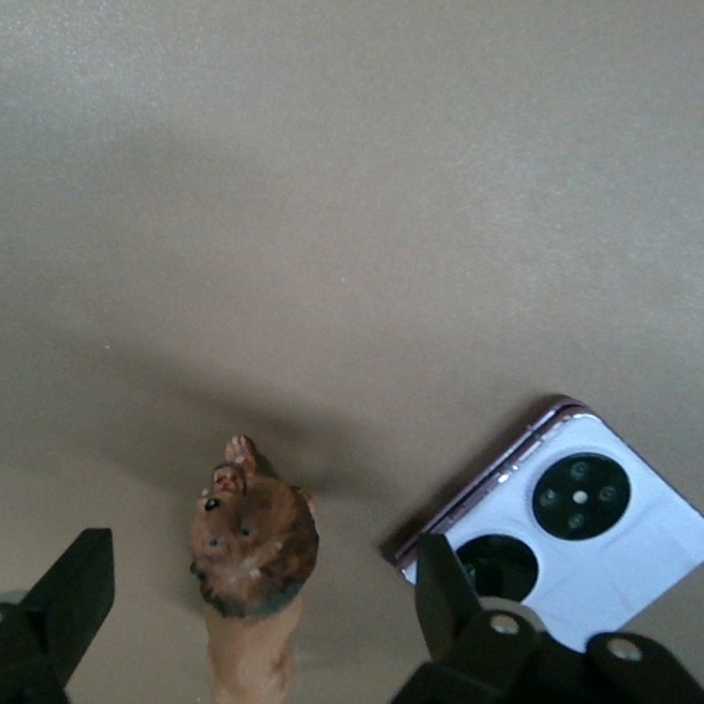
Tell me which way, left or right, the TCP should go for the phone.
right

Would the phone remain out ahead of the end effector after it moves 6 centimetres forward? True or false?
False.

